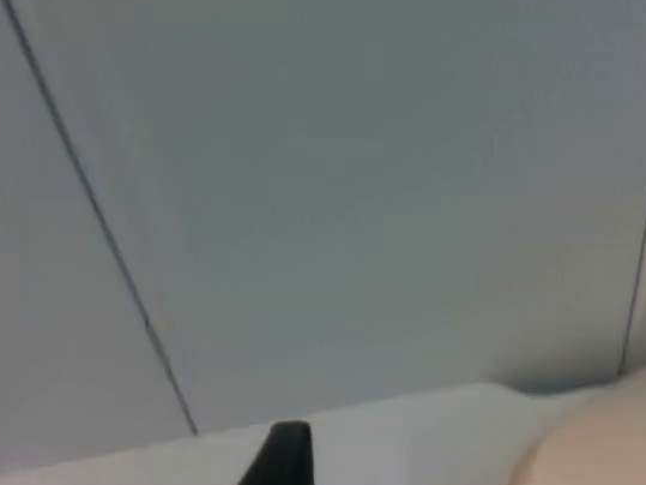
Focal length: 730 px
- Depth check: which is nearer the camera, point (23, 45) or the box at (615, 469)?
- The box at (615, 469).
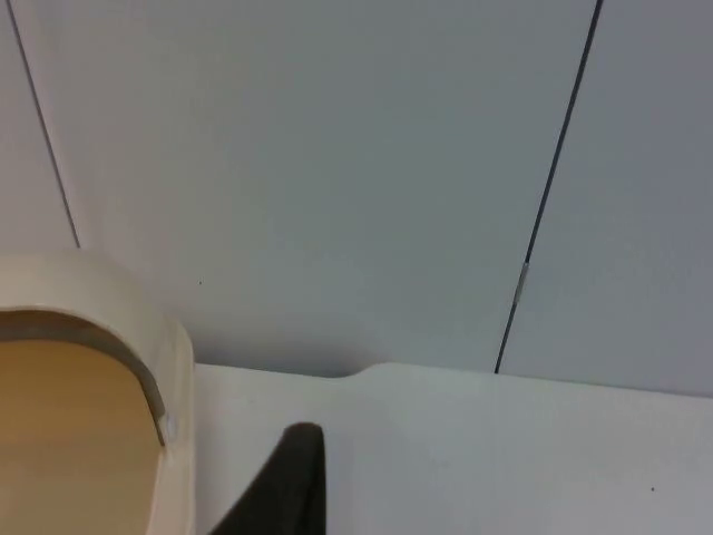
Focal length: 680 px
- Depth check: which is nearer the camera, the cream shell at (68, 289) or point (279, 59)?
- The cream shell at (68, 289).
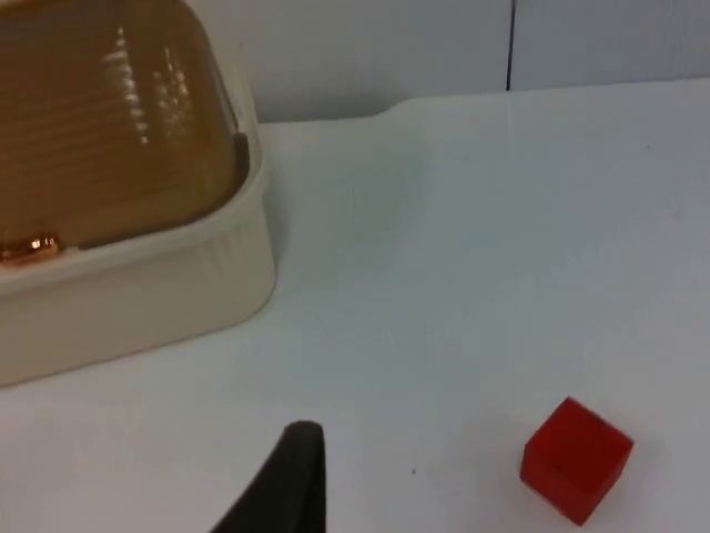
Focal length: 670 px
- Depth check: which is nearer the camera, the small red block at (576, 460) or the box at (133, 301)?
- The small red block.
